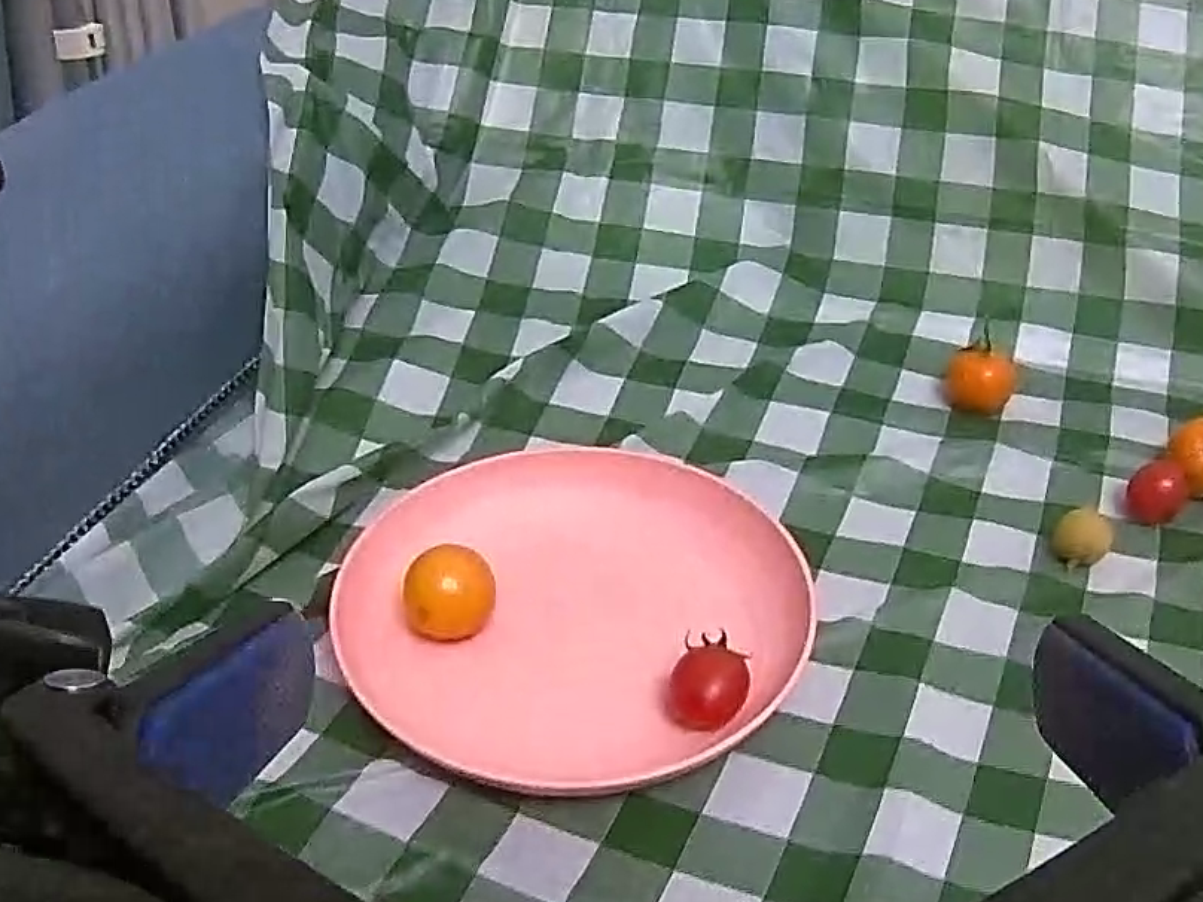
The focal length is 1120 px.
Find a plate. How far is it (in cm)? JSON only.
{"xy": [591, 536], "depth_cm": 50.3}
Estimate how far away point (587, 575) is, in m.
0.483
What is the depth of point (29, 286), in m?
0.429
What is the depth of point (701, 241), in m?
0.704
